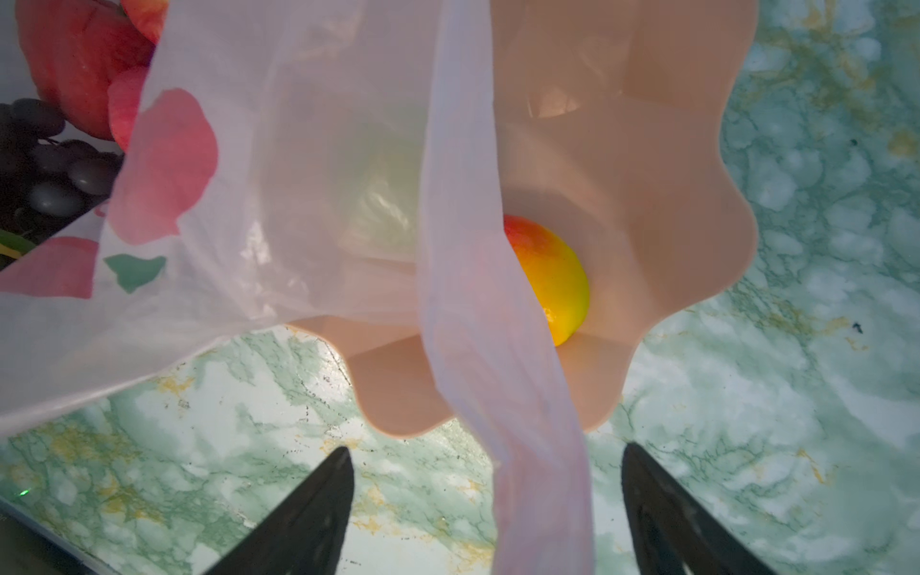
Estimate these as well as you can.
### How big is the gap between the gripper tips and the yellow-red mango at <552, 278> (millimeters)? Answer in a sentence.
The distance from the fingertips to the yellow-red mango at <552, 278> is 85 millimeters.

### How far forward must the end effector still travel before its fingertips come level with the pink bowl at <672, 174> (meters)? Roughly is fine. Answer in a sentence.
Along where the gripper points, the separation between its tips and the pink bowl at <672, 174> is 0.10 meters.

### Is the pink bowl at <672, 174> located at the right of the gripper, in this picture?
yes

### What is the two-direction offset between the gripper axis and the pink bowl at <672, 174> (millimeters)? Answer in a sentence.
In the tool frame, pointing the fingers straight at the pink bowl at <672, 174> calls for a shift of 93 millimeters right and 60 millimeters up.

